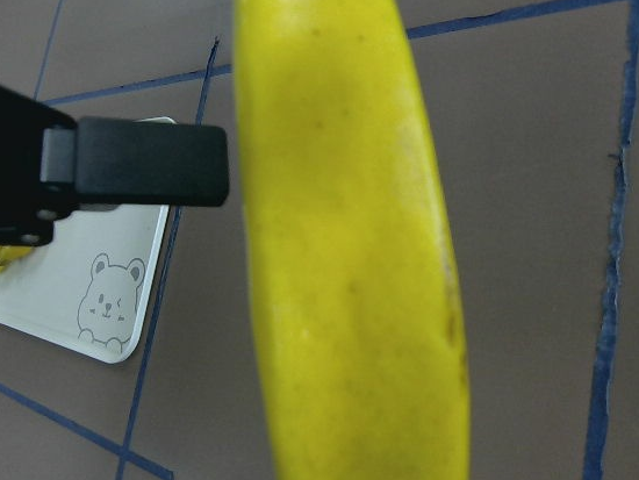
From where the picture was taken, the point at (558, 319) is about 32 cm away.
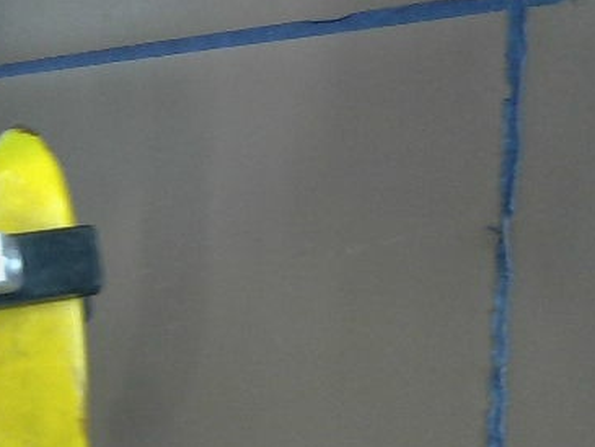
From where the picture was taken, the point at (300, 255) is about 40 cm away.
